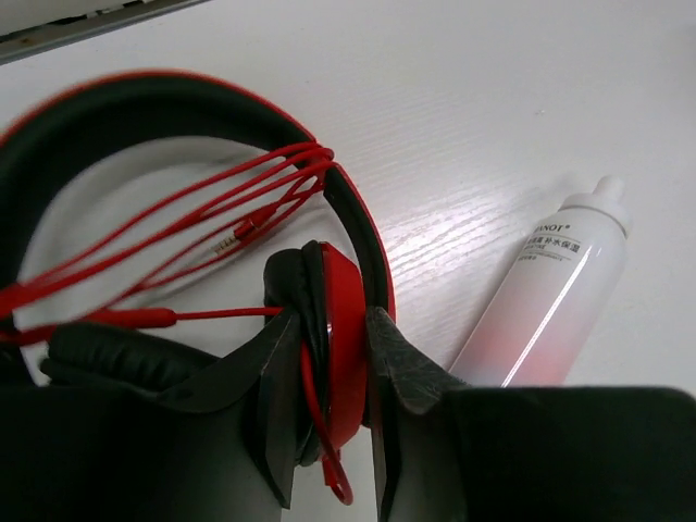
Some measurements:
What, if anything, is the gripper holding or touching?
The gripper appears to be grasping the red and black ear cup of a pair of headphones.
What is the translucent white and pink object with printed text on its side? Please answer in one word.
Bottle
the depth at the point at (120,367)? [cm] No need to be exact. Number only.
14
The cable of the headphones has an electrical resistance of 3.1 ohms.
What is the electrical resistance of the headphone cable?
The electrical resistance of the headphone cable is 3.1 ohms.
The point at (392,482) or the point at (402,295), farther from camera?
point at (402,295)
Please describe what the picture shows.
The picture shows a black gripper at a pair of red and black headphones with a bundled red cable, beside a white and pink bottle on a white surface.
